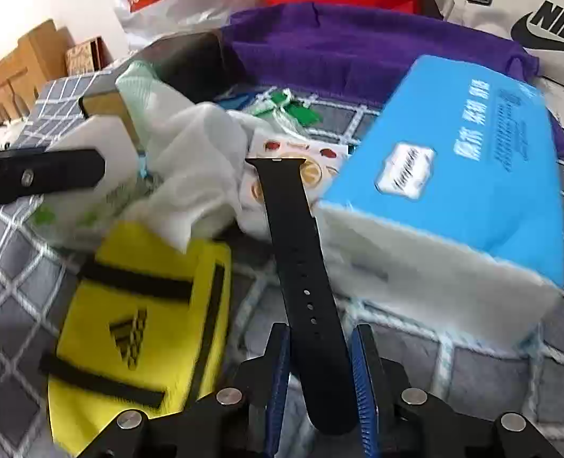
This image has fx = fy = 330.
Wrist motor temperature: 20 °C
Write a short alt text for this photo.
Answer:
A robot gripper reaches into a cluttered scene with a black strap between its fingers.
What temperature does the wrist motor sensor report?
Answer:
20 °C
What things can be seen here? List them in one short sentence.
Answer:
There is a black strap, a blue and white package, a yellow item with black bands, a whitish cloth and a purple item at the back.
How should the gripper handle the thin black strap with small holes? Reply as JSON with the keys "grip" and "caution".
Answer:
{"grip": "pinch it gently across its narrow width", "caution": "it looks flexible, so it may bend or swing when moved"}
Work out how far the blue tissue pack at x=453, y=176 is from the black watch strap at x=299, y=272. In centimeters, please.
Answer:
7.0 centimetres
